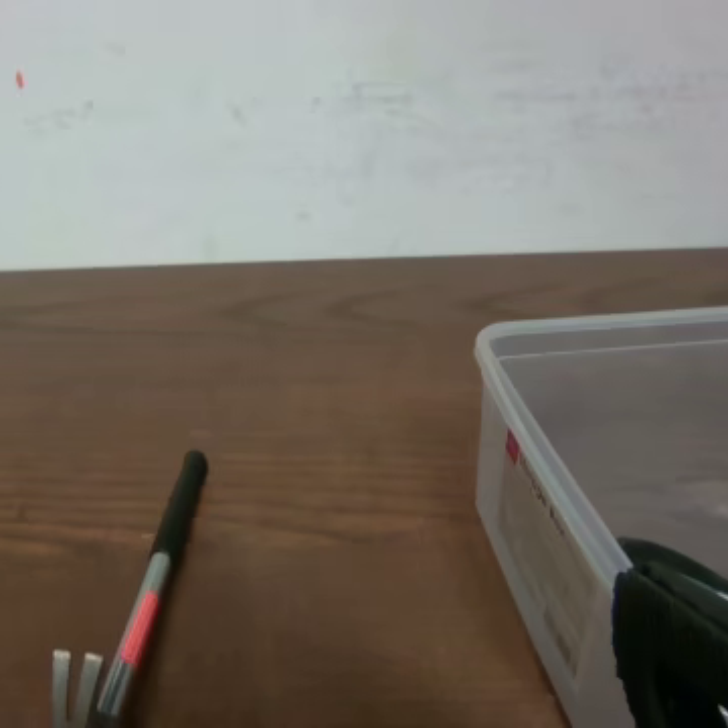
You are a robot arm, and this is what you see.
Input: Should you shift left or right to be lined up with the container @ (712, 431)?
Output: right
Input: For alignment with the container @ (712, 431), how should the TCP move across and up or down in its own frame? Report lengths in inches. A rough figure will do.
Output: 9 inches right / 4 inches down
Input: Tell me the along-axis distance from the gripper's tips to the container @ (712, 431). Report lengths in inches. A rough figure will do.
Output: 9 inches
